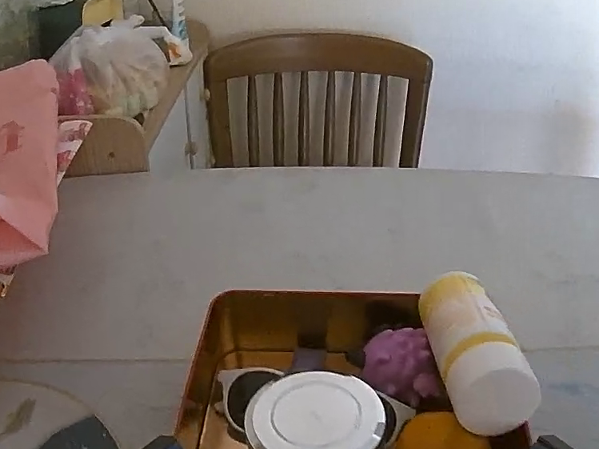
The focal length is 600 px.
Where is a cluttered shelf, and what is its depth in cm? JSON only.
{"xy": [109, 88], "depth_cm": 66.9}
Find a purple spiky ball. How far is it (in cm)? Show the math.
Position in the image: (405, 364)
Edges: (386, 328), (409, 405)
Apparent size = √((409 − 386)² + (405 − 328)²) = 80 px
Actual size ≈ 4.9 cm
Depth = focal length × actual size ÷ apparent size = 600 × 4.9 ÷ 80 = 36.8 cm
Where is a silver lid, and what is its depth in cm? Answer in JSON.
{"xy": [317, 428], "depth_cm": 30.5}
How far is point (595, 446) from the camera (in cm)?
36.8
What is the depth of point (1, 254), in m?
0.316
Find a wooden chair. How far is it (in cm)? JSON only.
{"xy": [317, 104], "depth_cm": 119.5}
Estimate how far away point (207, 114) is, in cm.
113.3
